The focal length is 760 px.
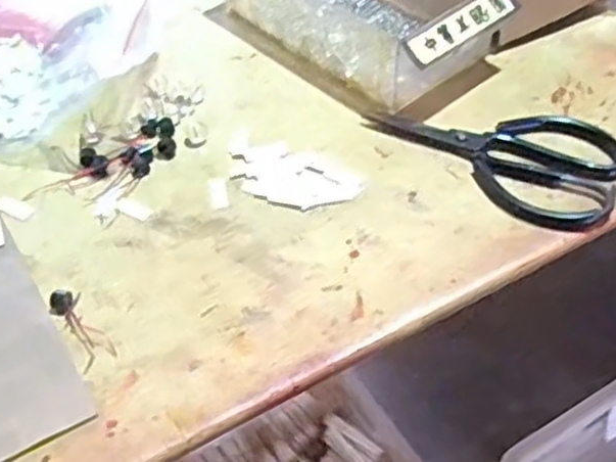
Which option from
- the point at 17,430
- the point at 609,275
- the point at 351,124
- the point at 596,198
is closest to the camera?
the point at 17,430

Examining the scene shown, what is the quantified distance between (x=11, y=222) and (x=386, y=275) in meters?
0.260

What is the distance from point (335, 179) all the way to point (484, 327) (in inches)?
33.71

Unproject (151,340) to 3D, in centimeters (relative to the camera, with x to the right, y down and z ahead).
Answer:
(-9.3, 6.5, 45.0)

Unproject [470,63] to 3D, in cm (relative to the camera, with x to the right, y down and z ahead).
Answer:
(13.6, -13.9, 63.2)

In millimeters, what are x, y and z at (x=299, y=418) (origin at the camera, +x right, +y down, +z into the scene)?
(-11, 260, 1051)

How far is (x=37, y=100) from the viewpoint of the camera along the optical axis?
1.970ft

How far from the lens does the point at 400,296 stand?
1.526 feet

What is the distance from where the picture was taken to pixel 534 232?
1.639ft

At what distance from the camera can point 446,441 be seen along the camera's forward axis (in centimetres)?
122.1

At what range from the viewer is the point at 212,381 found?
42.9 cm

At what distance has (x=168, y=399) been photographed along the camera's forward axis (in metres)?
0.422

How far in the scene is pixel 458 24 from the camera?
1.864 feet

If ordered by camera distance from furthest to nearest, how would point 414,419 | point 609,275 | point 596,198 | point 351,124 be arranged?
1. point 609,275
2. point 414,419
3. point 351,124
4. point 596,198

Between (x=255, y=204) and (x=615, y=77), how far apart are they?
12.62 inches

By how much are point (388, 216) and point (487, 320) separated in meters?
0.865

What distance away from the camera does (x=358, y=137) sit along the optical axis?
0.573 meters

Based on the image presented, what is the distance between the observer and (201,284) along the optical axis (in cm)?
48.0

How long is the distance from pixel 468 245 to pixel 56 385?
266 mm

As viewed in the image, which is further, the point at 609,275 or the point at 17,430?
the point at 609,275

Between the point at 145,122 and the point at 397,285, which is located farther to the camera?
the point at 145,122

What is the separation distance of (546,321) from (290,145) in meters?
0.932

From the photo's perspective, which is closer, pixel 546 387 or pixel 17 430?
pixel 17 430
